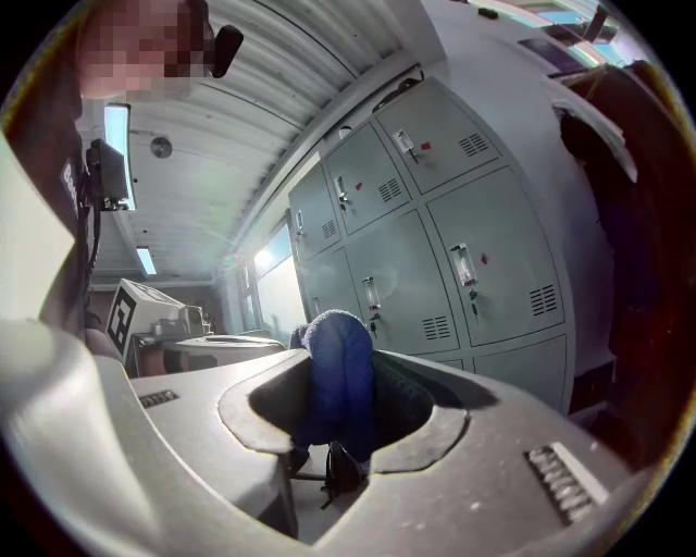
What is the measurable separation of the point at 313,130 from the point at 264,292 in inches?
104.58

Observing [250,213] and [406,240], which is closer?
[406,240]

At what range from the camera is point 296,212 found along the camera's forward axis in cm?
82.1

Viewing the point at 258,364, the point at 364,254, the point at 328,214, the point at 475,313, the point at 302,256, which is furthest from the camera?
the point at 302,256

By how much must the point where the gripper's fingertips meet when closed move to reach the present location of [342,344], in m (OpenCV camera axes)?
(0.004, -0.014, -0.018)

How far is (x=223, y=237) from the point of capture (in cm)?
264.8

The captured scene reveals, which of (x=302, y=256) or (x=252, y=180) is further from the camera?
(x=252, y=180)

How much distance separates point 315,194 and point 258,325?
10.566 ft

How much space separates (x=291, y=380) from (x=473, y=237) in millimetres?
477

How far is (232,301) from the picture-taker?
3.19 metres

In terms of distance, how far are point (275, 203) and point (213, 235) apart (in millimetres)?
1574

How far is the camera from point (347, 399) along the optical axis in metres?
0.08

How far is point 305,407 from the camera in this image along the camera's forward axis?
0.08 meters

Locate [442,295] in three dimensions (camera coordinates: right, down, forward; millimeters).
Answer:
(258, 56, 410)

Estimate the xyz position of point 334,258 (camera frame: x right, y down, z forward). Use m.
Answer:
(-0.053, -0.066, 0.653)

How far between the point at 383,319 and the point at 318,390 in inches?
18.41

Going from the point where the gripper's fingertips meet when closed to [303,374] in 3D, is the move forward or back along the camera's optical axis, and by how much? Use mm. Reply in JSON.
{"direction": "back", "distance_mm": 27}

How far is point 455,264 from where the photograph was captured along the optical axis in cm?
38.8

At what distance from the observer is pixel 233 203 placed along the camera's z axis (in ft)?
6.66

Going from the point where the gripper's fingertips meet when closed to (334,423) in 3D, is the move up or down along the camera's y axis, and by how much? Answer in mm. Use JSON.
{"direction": "down", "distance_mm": 32}

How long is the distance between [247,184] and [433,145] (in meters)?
2.26

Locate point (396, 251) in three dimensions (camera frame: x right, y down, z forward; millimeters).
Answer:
(151, -71, 491)

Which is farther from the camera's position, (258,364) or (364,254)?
(364,254)

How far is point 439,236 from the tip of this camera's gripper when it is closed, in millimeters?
434

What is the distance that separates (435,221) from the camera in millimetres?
416

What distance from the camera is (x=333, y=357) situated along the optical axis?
8.5 centimetres

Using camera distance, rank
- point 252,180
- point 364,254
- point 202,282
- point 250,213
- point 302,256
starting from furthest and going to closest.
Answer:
point 202,282 > point 250,213 > point 252,180 > point 302,256 > point 364,254
